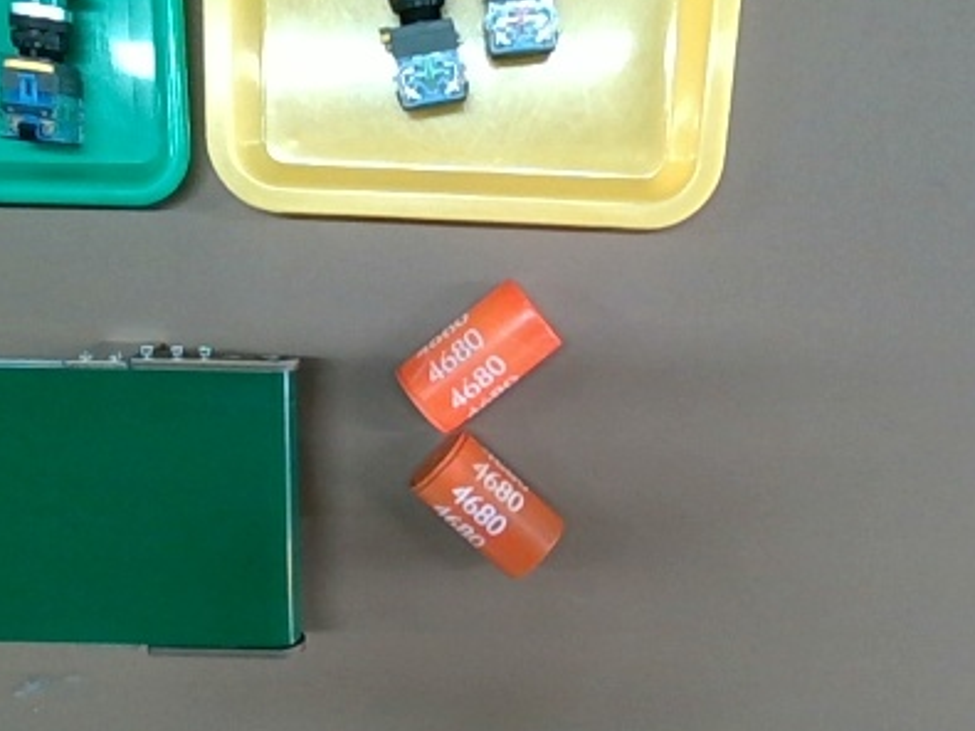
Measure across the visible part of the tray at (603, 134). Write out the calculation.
True size ≈ 26.4 cm
Opposite edges: (206, 37), (734, 37)
Apparent size = 734 − 206 = 528 px
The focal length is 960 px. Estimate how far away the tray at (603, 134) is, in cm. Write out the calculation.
Distance from the camera = focal length × true size ÷ apparent size = 960 × 26.4 ÷ 528 = 48.0 cm
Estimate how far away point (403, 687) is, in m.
0.596
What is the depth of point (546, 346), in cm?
50.7
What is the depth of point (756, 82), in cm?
50.5
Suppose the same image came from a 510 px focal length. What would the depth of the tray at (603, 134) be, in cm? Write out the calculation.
Distance from the camera = focal length × true size ÷ apparent size = 510 × 26.4 ÷ 528 = 25.5 cm
